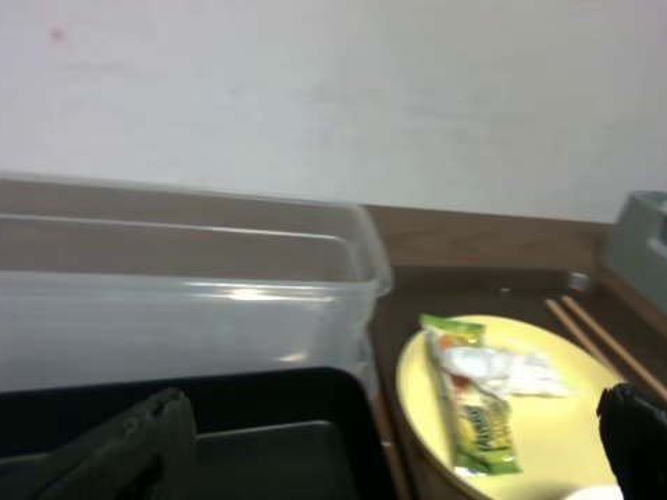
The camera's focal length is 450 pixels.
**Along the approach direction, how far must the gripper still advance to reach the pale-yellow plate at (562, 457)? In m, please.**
0.140 meters.

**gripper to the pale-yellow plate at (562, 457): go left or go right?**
Right.

